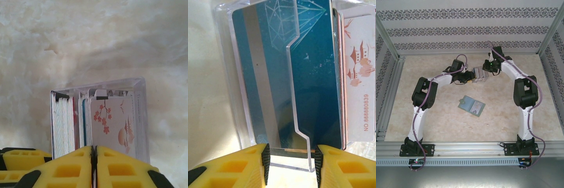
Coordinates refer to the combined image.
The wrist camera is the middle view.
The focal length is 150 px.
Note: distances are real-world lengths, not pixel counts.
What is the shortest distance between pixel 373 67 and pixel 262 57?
7.0 centimetres

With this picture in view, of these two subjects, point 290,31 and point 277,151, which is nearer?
point 290,31

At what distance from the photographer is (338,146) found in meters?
0.08

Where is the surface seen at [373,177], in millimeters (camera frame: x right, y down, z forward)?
(34, 31, 55)

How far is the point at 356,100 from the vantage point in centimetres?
10.2

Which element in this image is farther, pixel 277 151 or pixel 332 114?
pixel 277 151

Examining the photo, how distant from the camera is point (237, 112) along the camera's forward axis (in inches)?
4.09

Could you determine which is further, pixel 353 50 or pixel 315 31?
pixel 353 50

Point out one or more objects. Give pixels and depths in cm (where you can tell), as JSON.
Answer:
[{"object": "credit cards", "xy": [317, 78], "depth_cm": 7.7}, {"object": "clear stand", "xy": [223, 43]}]

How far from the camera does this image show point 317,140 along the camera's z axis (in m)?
0.09

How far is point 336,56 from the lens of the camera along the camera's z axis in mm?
70

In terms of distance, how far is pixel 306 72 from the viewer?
7.8cm

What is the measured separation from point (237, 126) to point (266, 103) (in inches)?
1.11

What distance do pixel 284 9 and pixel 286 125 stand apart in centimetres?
6.2

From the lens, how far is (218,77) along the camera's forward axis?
9.4 centimetres

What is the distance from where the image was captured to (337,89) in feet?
0.25

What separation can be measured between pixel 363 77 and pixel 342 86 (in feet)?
0.10

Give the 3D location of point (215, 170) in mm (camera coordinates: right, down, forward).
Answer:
(-27, 31, 63)
